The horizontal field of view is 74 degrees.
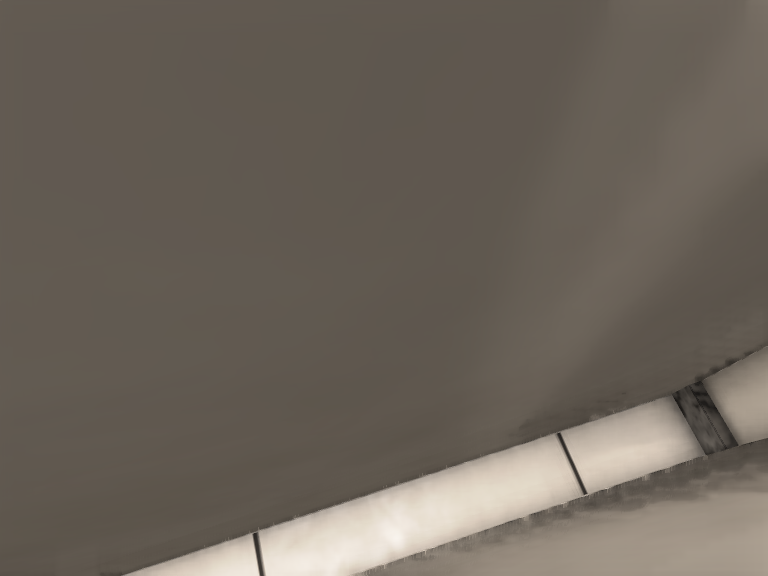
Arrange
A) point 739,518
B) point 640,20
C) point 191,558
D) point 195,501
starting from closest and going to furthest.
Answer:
1. point 640,20
2. point 739,518
3. point 195,501
4. point 191,558

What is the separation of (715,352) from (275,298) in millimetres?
555

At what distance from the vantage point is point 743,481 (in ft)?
0.922

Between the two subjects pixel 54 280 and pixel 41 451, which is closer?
pixel 54 280

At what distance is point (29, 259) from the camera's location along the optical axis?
105 mm

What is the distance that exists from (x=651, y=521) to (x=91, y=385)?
0.252m

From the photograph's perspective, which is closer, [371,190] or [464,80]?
[464,80]

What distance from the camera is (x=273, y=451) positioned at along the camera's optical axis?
1.082 ft

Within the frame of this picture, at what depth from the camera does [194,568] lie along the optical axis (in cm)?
76.4

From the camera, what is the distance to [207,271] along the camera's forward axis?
128 mm

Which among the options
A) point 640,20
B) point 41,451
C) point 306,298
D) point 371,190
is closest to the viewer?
point 640,20

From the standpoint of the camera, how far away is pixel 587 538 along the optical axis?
26.2 centimetres

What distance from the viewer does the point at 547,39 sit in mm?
94

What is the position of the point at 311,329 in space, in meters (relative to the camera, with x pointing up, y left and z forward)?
(-0.015, 0.025, 0.178)

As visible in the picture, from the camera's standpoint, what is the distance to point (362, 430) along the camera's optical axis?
35.5cm

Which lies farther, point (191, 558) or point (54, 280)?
point (191, 558)

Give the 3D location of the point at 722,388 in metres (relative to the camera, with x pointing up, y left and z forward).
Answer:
(-0.145, -0.490, 0.734)

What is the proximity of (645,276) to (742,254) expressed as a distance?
0.195 ft

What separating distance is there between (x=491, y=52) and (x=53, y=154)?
0.256 ft

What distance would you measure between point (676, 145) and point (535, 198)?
4.1cm

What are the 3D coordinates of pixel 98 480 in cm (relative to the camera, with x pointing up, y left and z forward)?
(-10.1, 15.0, 26.7)

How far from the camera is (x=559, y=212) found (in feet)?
0.512

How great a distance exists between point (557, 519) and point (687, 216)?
378 mm
